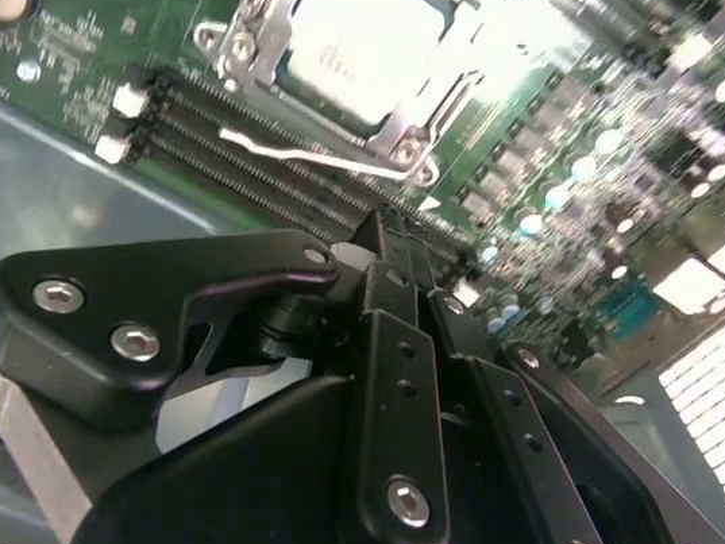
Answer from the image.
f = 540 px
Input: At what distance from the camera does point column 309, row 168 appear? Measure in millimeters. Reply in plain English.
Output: The camera is 210 mm from point column 309, row 168.
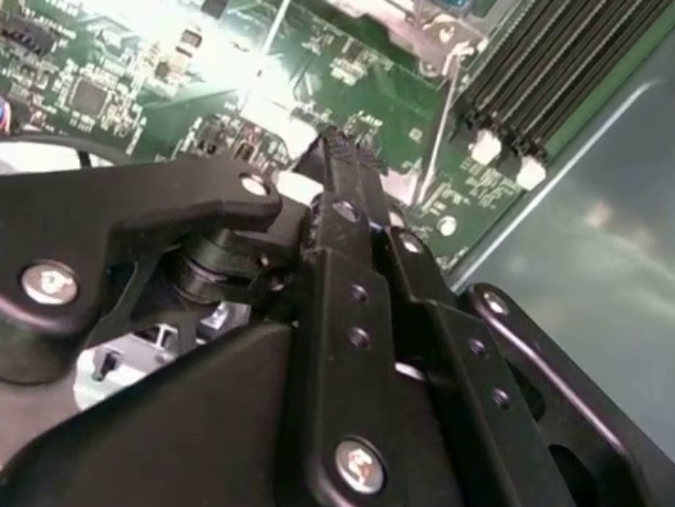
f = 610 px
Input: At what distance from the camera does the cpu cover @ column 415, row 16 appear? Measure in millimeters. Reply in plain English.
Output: The camera is 196 mm from the cpu cover @ column 415, row 16.
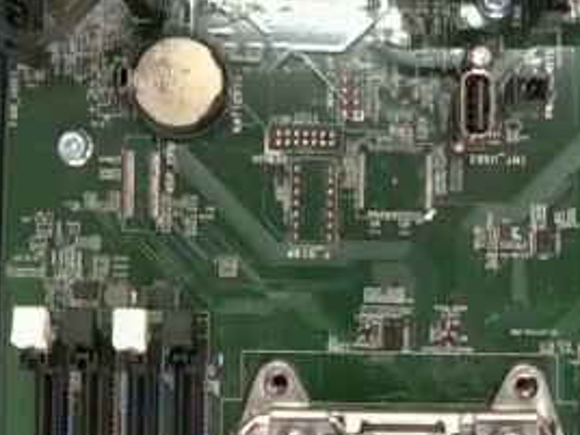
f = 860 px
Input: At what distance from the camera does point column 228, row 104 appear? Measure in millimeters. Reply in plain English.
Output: The camera is 198 mm from point column 228, row 104.
